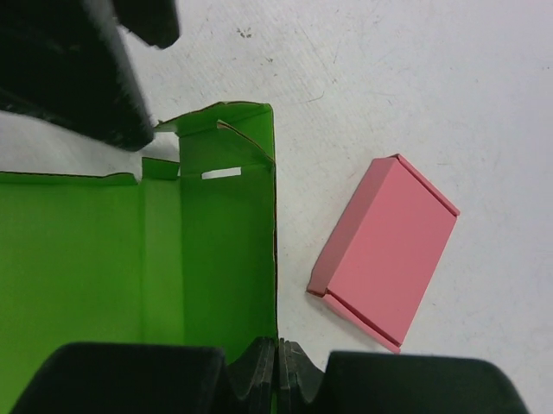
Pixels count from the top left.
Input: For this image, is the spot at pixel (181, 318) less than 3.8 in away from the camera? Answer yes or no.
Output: no
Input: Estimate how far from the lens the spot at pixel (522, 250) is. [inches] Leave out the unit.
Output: 14.4
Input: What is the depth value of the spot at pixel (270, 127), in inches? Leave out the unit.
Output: 6.1
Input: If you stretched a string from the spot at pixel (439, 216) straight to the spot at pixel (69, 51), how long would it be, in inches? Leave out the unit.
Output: 10.0
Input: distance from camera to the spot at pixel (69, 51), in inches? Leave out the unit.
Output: 2.6
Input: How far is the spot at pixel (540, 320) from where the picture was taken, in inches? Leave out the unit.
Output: 15.1
